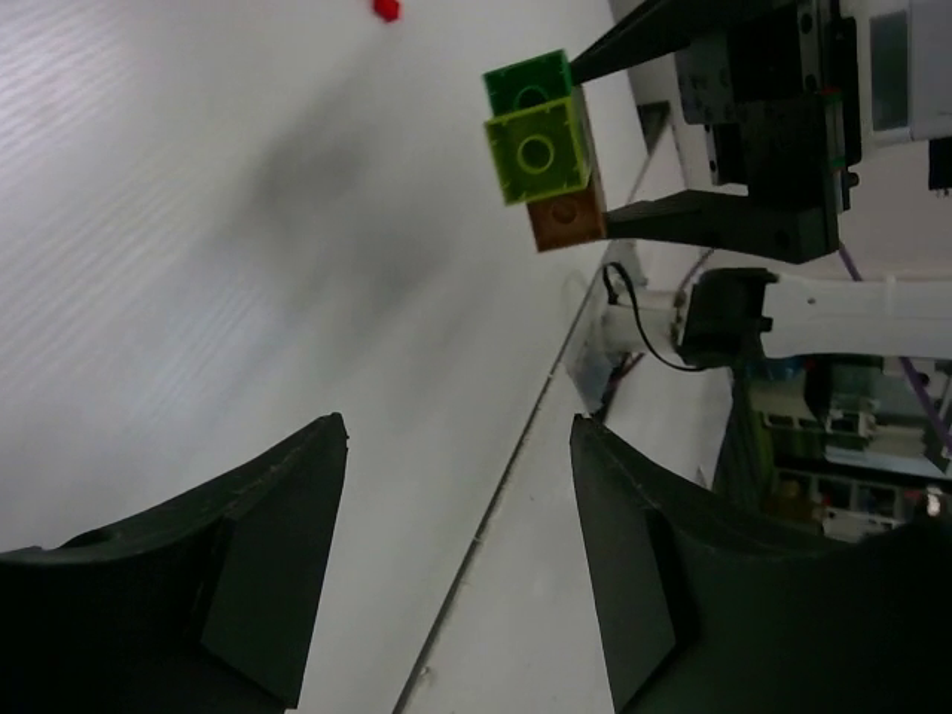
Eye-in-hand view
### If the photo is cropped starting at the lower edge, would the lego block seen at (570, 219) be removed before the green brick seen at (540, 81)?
Yes

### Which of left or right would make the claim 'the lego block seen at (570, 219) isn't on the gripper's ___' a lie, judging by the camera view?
Right

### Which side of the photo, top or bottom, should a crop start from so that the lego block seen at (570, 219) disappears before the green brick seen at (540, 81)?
Bottom

